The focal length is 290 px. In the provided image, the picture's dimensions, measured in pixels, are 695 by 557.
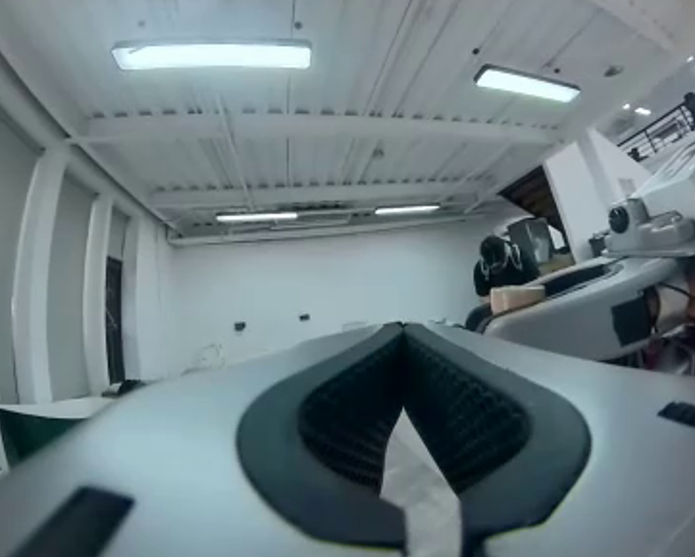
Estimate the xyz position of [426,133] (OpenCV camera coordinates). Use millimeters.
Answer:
(880, -1618, 2931)

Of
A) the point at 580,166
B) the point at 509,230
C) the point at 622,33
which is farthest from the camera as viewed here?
the point at 509,230

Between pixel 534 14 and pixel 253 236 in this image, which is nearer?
pixel 534 14

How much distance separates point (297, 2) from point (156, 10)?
0.956m

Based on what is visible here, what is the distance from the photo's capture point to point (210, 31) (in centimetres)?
149.2

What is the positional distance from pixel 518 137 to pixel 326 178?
9.394ft

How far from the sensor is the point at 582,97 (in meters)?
2.409

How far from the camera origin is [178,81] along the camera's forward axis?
6.388 ft

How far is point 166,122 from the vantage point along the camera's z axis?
7.759 feet

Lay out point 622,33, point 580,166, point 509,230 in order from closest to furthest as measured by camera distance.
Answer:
point 622,33 < point 580,166 < point 509,230

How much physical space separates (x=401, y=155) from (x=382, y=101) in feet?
4.193

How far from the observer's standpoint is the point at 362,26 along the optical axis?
5.078 ft

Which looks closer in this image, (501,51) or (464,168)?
(501,51)

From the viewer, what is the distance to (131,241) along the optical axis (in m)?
3.972

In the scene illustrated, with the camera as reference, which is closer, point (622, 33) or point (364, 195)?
point (622, 33)

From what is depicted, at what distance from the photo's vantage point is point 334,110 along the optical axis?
2596 mm

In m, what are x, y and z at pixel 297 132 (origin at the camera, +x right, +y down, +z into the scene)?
(-0.548, -1.433, 2.687)

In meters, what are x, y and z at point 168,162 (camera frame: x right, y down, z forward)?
(-2.267, -1.274, 3.220)

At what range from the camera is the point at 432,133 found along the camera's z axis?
2.934 meters

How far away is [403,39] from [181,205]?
389.4 cm

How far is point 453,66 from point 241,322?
5193 millimetres

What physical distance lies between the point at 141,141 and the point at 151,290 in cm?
259.5

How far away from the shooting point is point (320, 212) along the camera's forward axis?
196.48 inches
